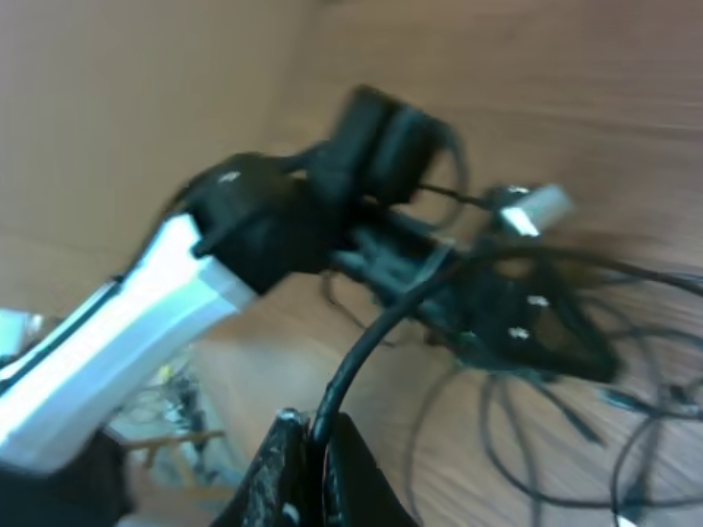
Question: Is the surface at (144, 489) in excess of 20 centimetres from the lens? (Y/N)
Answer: Y

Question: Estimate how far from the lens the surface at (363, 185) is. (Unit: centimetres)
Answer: 30.6 centimetres

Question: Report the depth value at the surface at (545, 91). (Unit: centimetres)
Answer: 52.0 centimetres

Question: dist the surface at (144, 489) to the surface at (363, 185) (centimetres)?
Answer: 31.0 centimetres

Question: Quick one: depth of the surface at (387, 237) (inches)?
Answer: 12.4 inches

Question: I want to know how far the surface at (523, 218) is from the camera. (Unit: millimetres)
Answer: 323 millimetres

